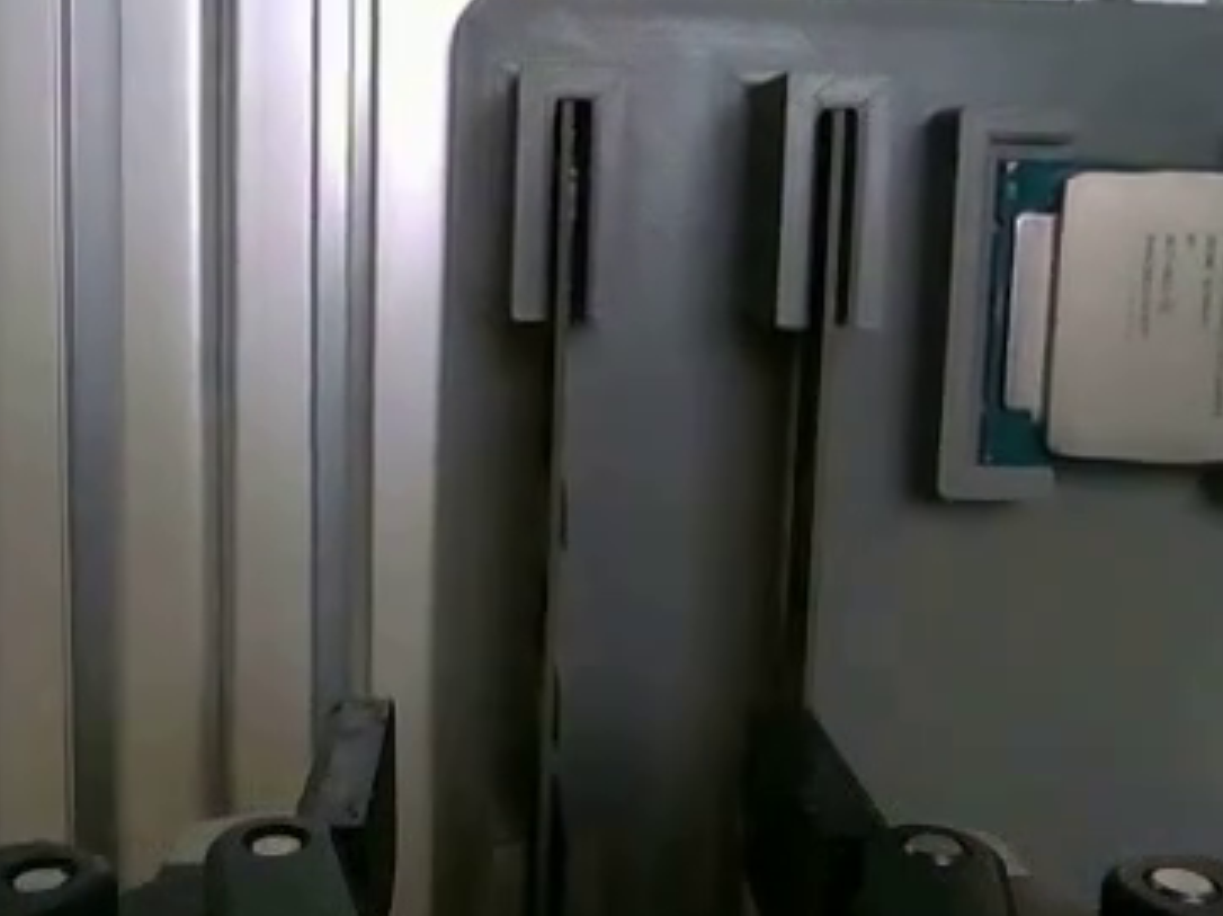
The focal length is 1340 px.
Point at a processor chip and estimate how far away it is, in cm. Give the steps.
Location: (1184, 275)
Opposite edges: (1177, 462), (1184, 175)
Size in the image = √((1184 − 1177)² + (462 − 175)²) = 287 px
True size ≈ 4.2 cm
Distance = focal length × true size / size in the image = 1340 × 4.2 / 287 = 19.6 cm
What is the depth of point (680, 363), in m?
0.204
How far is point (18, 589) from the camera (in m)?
0.214
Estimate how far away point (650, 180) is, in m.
0.202
